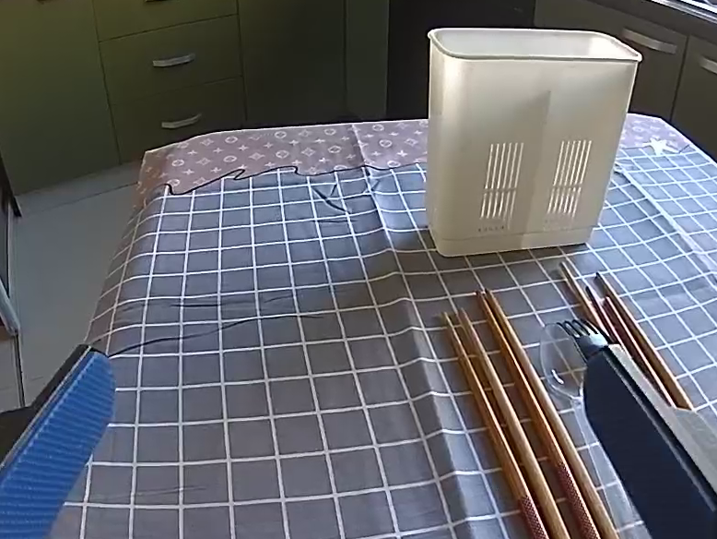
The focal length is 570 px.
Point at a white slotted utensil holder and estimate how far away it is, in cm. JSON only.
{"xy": [531, 141], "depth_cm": 36.9}
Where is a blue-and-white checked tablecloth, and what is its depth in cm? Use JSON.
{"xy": [259, 466], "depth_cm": 27.0}
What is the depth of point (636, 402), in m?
0.082
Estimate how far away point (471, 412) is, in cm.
29.9
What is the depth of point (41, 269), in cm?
150.2
